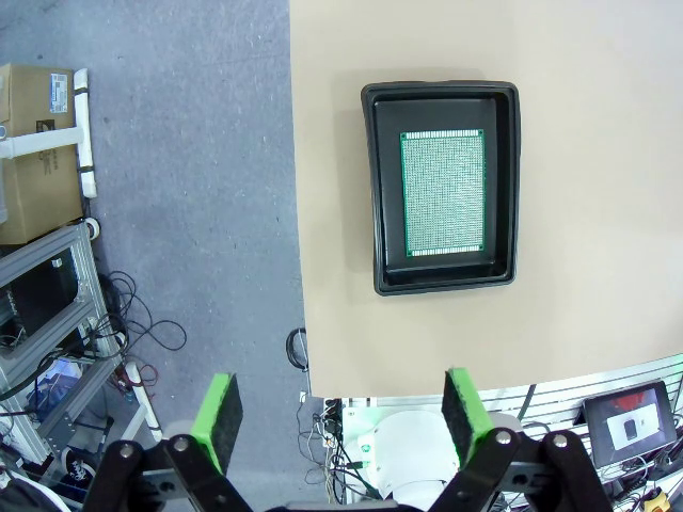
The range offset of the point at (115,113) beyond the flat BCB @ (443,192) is 77.3 centimetres.
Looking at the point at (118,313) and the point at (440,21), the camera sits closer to the point at (440,21).
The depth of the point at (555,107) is 31.9 centimetres.
